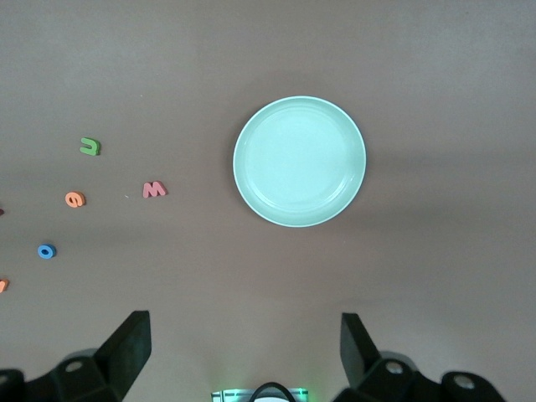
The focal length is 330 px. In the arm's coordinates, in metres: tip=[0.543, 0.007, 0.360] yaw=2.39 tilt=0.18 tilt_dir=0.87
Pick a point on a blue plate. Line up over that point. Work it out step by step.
Blue plate: pixel (300, 158)
Where the gripper would land: (258, 173)
Gap right in the image: about 0.066 m
Gap up in the image: about 0.022 m
Image right, in the arm's axes = (cos(yaw), sin(yaw)) = (cos(2.39), sin(2.39)) = (-0.731, 0.683)
Image up, in the arm's axes = (-sin(yaw), cos(yaw)) = (-0.683, -0.731)
Move = gap right * image right + gap up * image up = 0.066 * (-0.731, 0.683) + 0.022 * (-0.683, -0.731) = (-0.063, 0.029) m
Goal = tip + move = (0.543, 0.007) + (-0.063, 0.029) = (0.480, 0.036) m
Length of the move = sqrt((-0.063)^2 + 0.029^2) = 0.069 m
Already lined up (within 0.02 m)? 0.069 >= 0.02, so no
